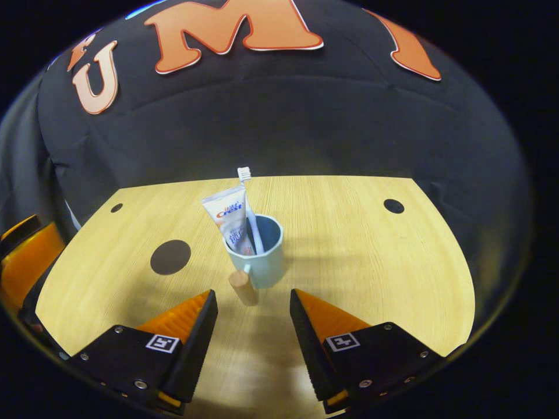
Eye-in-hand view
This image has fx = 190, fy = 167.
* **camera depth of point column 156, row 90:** 29.6 centimeters
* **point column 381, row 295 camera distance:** 22.9 centimeters
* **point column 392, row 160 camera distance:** 42.3 centimeters
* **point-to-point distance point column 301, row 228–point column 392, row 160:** 33.5 centimeters
